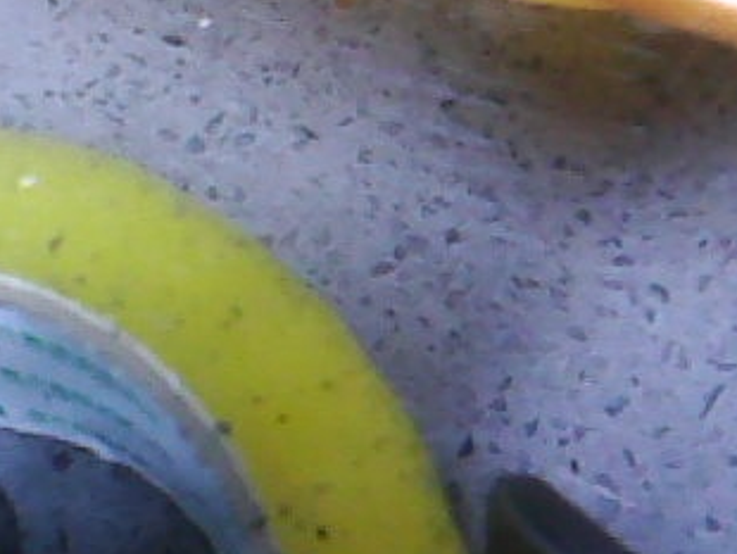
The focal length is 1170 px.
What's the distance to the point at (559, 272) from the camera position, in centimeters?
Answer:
16.0
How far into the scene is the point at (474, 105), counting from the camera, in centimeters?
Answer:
16.9
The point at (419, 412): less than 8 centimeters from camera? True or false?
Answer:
False.
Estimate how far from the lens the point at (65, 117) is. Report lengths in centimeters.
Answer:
16.3
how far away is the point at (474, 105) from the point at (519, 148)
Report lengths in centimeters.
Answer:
0.9
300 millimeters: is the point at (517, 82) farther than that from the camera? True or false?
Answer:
False.
